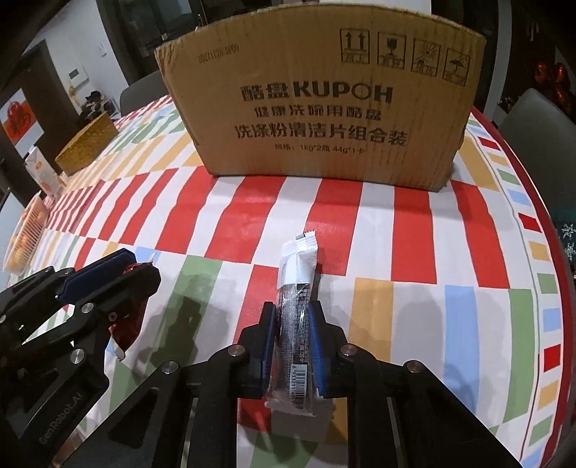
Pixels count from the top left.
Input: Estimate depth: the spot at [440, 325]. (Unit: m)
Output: about 0.115 metres
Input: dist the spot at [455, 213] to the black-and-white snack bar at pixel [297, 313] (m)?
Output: about 0.161 metres
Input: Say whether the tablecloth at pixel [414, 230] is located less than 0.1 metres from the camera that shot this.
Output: no
